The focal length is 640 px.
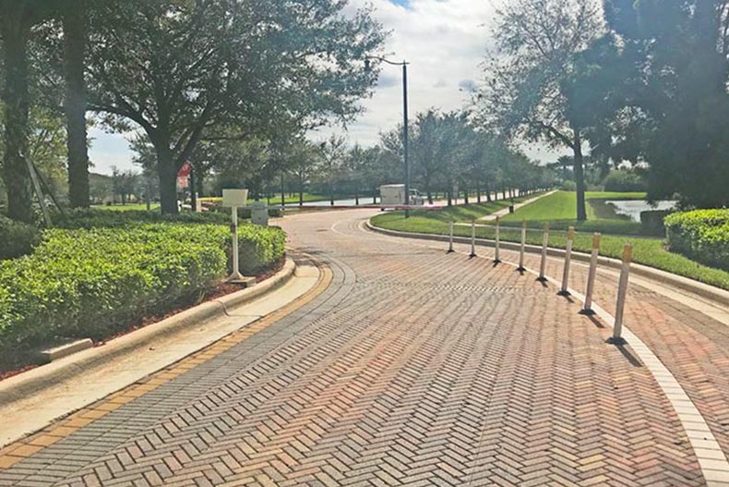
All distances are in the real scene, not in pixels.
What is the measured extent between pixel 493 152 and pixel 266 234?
32.7 metres

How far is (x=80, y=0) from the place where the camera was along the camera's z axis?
1296 centimetres

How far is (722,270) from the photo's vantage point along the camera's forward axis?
11727mm

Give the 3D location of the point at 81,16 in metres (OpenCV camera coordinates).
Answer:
(-6.40, -5.14, 14.52)

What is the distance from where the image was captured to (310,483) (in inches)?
139

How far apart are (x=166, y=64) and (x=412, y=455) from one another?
687 inches

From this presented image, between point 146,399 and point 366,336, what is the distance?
8.81ft

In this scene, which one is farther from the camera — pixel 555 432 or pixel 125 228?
pixel 125 228

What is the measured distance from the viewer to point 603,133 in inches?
1164

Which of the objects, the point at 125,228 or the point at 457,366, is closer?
the point at 457,366

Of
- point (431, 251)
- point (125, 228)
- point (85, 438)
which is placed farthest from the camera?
point (431, 251)

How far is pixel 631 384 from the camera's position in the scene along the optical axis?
5344 mm

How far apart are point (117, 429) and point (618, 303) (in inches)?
207

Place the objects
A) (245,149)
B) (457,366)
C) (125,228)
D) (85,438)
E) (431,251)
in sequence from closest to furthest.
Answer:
(85,438) → (457,366) → (125,228) → (431,251) → (245,149)

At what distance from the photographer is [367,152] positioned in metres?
79.6

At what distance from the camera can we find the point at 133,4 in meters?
14.9

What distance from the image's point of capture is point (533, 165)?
79.4 meters

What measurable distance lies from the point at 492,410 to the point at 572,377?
48.8 inches

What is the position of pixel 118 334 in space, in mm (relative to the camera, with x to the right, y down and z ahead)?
(-2516, 935, 6562)

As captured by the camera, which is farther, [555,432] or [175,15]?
[175,15]

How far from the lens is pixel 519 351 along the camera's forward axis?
6.38 meters

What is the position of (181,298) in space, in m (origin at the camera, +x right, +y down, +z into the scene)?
(-2.36, 0.71, 8.27)

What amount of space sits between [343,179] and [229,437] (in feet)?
247
